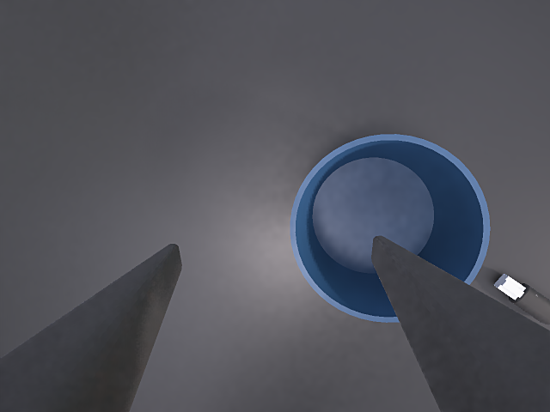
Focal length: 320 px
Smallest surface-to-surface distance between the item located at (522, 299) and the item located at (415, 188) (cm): 5
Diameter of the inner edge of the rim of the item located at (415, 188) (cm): 11
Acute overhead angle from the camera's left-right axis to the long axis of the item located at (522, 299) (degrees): 35
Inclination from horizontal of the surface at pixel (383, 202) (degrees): 0
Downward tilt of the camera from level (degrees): 78
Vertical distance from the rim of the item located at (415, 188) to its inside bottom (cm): 6
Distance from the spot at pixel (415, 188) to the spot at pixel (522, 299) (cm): 11
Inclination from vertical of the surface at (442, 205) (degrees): 12
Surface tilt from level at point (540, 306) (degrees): 1
